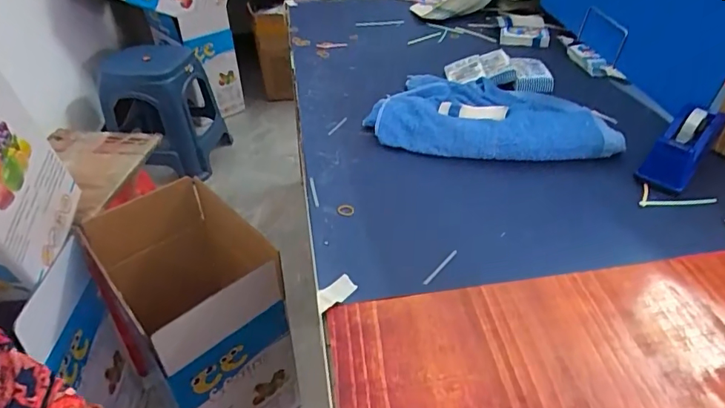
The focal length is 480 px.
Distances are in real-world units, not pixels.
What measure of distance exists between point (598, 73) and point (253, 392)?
0.854 m

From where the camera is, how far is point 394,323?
19.00 inches

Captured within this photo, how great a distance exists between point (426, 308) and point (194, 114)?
176.0 cm

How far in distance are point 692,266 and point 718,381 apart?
14.7 centimetres

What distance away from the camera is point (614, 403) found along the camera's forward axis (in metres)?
0.409

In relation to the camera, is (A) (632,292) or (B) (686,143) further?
(B) (686,143)

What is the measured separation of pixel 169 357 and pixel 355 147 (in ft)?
1.336

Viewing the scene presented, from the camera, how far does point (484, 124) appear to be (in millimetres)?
694

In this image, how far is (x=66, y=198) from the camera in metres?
0.834

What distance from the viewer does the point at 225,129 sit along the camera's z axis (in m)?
2.003

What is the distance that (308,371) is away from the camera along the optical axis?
1.151m

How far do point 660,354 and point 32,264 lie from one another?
809 millimetres

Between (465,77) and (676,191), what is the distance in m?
0.396

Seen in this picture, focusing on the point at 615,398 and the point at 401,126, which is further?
the point at 401,126

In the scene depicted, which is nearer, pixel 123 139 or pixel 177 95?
pixel 123 139

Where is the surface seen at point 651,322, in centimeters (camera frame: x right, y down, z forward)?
(28.7, 11.7, 47.0)

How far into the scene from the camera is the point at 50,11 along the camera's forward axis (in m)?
1.859

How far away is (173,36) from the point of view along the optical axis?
205.3 centimetres

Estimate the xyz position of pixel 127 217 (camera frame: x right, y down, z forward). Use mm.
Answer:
(-437, 25, 899)

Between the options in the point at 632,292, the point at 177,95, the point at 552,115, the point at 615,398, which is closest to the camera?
the point at 615,398

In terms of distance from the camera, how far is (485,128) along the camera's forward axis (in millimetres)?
683

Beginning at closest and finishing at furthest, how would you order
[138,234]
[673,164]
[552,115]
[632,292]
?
[632,292] < [673,164] < [552,115] < [138,234]

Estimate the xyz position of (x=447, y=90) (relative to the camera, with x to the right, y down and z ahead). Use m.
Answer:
(0.143, -0.190, 0.801)
